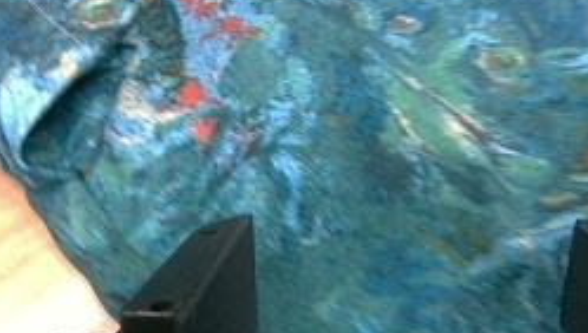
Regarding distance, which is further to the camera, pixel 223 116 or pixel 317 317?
pixel 223 116

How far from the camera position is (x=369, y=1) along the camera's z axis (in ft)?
0.519

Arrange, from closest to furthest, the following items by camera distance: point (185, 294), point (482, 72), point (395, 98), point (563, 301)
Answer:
point (185, 294) → point (563, 301) → point (395, 98) → point (482, 72)

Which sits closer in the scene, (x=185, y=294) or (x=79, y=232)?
(x=185, y=294)

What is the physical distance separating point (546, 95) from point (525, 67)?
12 millimetres

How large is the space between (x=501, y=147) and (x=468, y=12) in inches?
2.01

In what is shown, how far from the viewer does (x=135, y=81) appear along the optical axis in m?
0.135

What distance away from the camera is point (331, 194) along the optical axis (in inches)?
4.49

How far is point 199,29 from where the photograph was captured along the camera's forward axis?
14.0 cm

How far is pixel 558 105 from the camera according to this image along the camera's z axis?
5.30 inches

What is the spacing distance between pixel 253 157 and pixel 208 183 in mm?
12

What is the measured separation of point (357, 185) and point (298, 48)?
0.039m

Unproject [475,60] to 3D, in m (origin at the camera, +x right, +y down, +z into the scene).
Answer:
(0.053, -0.031, 0.145)

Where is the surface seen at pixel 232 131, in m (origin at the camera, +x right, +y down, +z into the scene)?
(-0.014, -0.008, 0.126)

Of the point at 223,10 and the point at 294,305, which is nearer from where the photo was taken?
the point at 294,305

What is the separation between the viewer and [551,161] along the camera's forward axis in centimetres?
12.0

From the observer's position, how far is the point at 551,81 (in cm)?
14.0

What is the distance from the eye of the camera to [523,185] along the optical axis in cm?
11.5

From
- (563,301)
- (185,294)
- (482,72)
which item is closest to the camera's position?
(185,294)

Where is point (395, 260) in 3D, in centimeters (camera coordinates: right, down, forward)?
(2.2, 2.0, 10.7)

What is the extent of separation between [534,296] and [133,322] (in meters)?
0.080

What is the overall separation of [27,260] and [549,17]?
0.509 feet

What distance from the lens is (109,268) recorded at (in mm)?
110
